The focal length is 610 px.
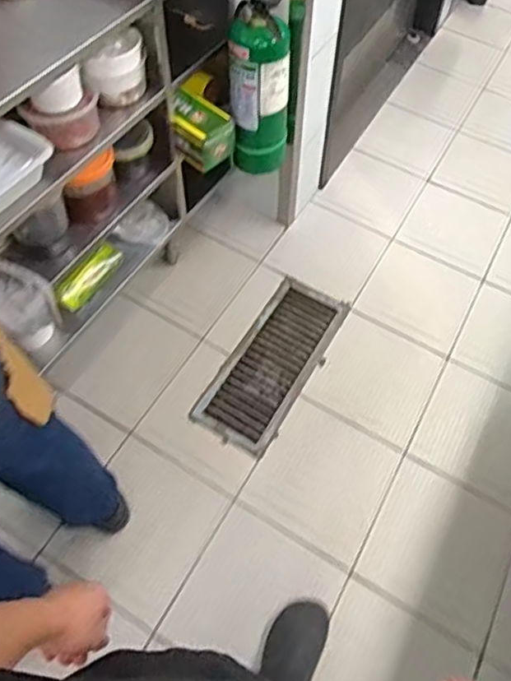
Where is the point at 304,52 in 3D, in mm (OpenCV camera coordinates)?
(117, -699, 1390)

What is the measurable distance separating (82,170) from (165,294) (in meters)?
0.569

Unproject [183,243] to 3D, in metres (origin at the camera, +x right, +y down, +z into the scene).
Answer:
(-0.207, -0.290, 1.780)

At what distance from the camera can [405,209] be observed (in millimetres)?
2016

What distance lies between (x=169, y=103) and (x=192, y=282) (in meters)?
0.580

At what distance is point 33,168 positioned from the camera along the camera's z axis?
1092mm

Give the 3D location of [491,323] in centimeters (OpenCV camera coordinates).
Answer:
(70.7, -5.5, 180.2)

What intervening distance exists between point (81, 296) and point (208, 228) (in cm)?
43.2

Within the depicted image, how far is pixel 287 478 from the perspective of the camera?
159.5 centimetres

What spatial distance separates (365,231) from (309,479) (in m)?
0.822

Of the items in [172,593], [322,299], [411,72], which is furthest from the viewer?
[411,72]

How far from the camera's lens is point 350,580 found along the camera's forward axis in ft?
4.841

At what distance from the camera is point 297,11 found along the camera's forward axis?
1.274m

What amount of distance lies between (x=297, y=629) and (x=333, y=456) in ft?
1.312

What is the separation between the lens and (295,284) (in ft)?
6.148

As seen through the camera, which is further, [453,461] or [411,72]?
[411,72]

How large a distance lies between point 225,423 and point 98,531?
1.250ft

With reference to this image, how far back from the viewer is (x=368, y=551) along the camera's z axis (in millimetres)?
1501

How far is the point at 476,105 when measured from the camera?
227.7 cm

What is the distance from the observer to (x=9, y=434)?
1.013 meters

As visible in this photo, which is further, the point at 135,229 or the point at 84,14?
the point at 135,229

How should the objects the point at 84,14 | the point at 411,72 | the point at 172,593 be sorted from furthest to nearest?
the point at 411,72 > the point at 172,593 > the point at 84,14

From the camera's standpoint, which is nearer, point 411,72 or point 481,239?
point 481,239
